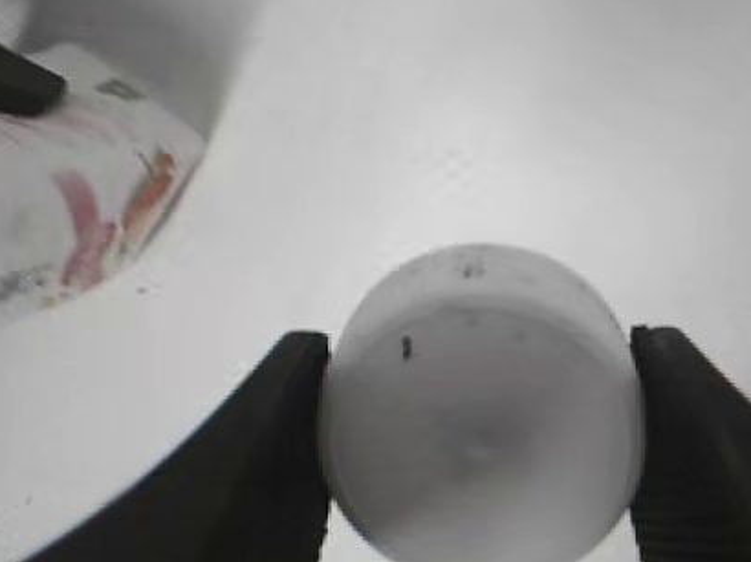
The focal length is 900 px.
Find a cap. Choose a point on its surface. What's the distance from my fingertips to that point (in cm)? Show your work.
Where the fingertips would meet: pixel (483, 396), depth ≈ 12.1 cm
Cap: pixel (482, 436), depth ≈ 9.9 cm
Ahead = object depth − fingertip depth = 9.9 − 12.1 = -2.2 cm
Right of the fingertips ≈ 0.0 cm
Down from the fingertips ≈ 0.0 cm
Total distance = √(ahead² + right² + down²) = √((-2.2)² + 0.0² + 0.0²) = 2.2 cm
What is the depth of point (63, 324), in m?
0.286
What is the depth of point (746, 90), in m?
0.239
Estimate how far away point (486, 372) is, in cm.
9.7
